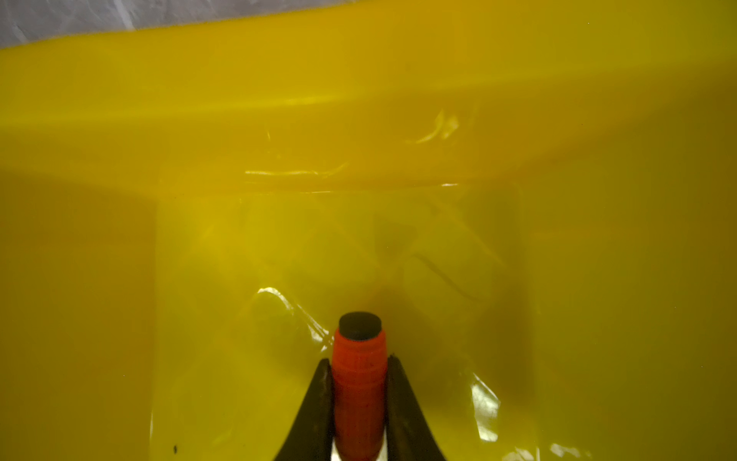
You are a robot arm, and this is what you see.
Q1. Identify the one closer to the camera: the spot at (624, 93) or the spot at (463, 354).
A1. the spot at (624, 93)

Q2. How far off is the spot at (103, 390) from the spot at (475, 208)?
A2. 0.15 metres

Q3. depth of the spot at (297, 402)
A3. 0.11 metres

